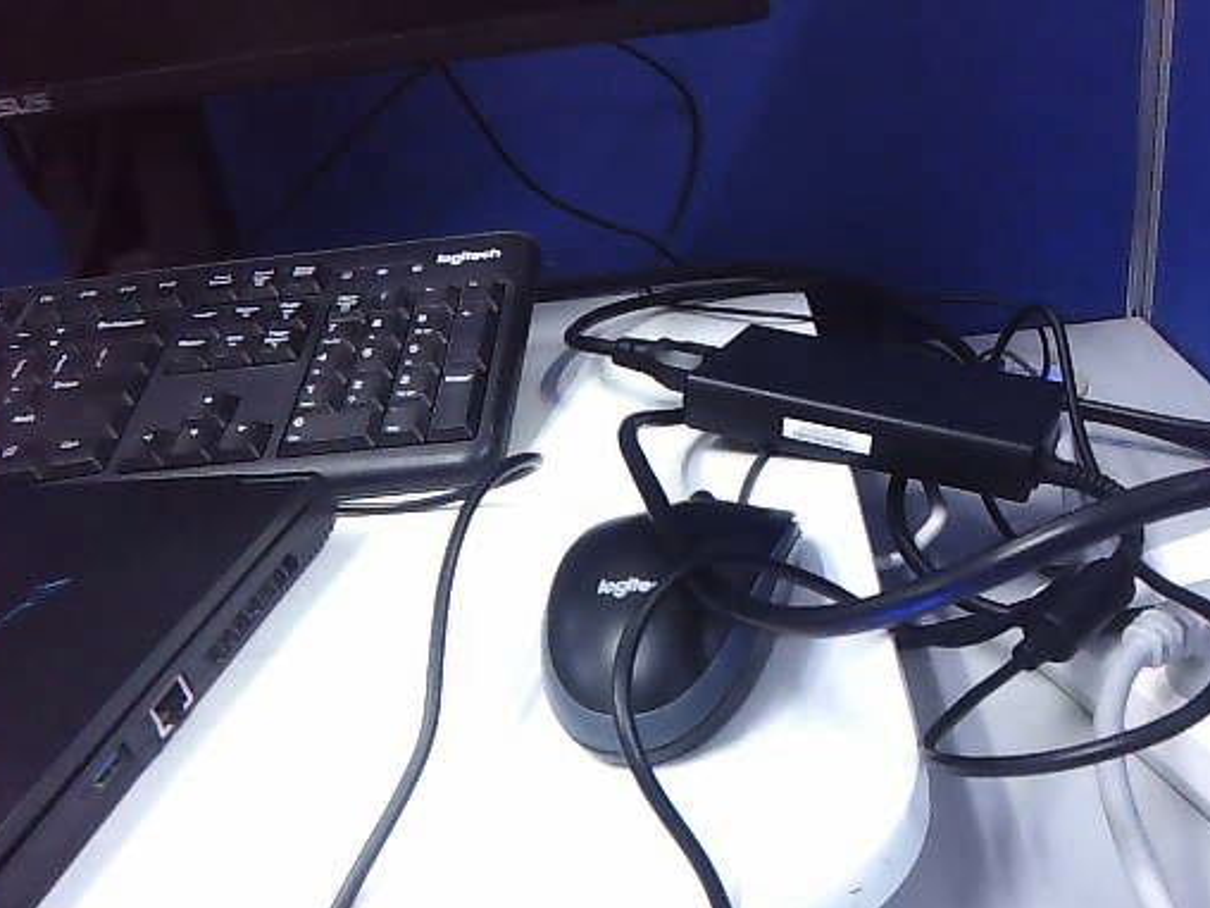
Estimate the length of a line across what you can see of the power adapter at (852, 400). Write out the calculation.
True size ≈ 13.6 cm
Endpoints: (686, 367), (1055, 440)
Apparent size = sqrt((1055 - 686)^2 + (440 - 367)^2) = 376 px
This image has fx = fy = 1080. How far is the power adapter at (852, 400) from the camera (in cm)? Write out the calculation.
Distance from the camera = focal length * true size / apparent size = 1080 * 13.6 / 376 = 39.1 cm
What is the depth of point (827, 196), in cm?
60.3
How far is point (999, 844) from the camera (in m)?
0.29
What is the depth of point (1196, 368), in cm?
57.3
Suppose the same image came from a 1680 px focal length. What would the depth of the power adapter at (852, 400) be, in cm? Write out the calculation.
Distance from the camera = focal length * true size / apparent size = 1680 * 13.6 / 376 = 60.8 cm
